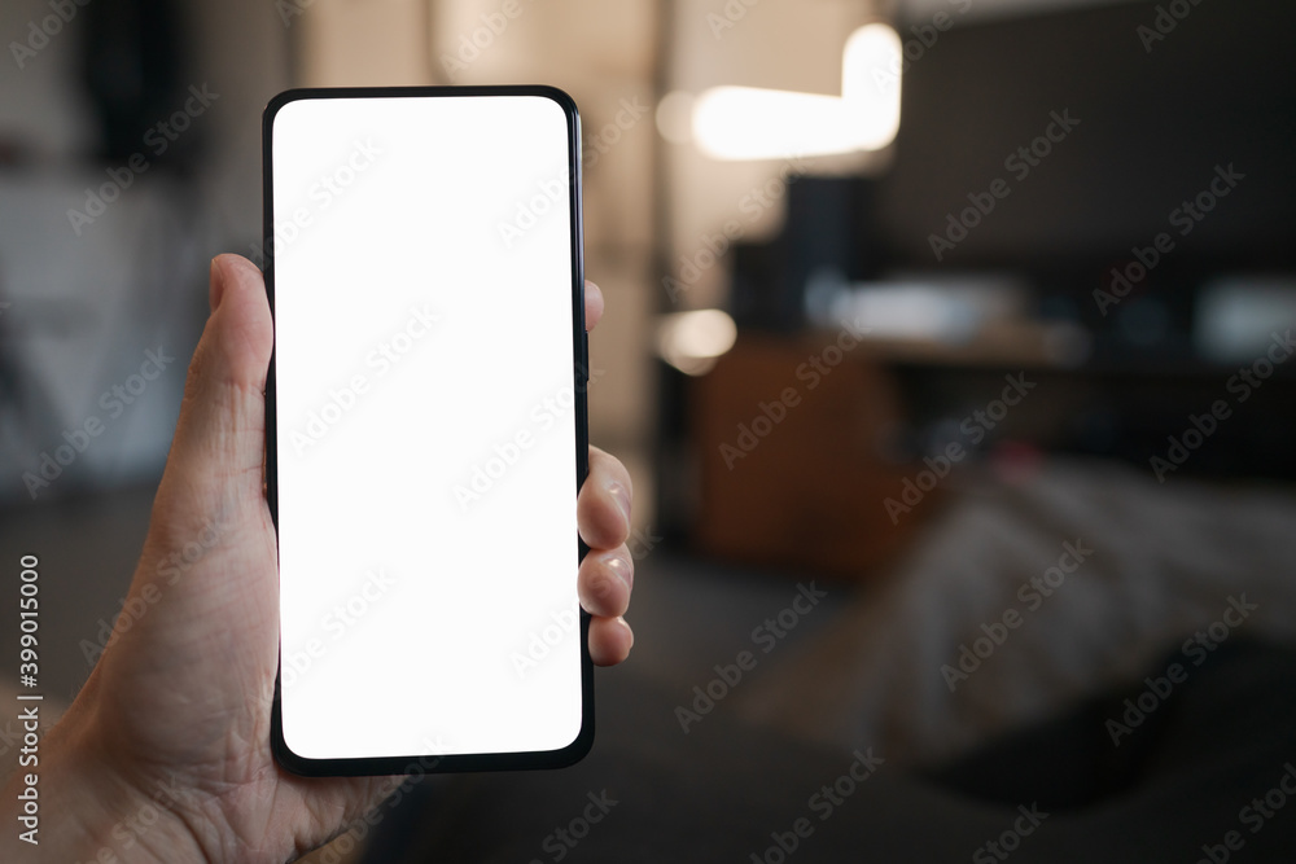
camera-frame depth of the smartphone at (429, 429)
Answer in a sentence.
The scene depth at the smartphone at (429, 429) is 25.1 cm.

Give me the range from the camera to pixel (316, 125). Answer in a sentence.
The scene depth at pixel (316, 125) is 25.0 cm.

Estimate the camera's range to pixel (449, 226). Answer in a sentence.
Relative to the camera, pixel (449, 226) sits at a depth of 25.4 cm.

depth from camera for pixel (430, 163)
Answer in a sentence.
In camera coordinates, pixel (430, 163) has a depth of 25.3 cm.

